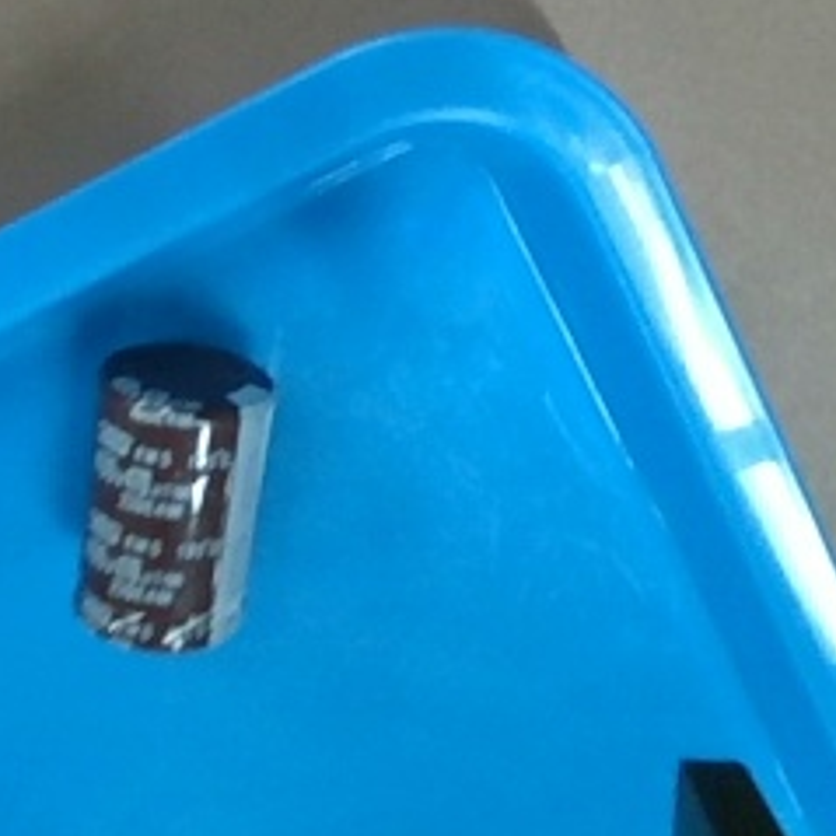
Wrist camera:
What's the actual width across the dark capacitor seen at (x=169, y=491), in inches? About 1.1 in
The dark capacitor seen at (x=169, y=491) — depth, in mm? About 218 mm
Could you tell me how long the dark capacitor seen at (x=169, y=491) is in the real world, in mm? About 53 mm
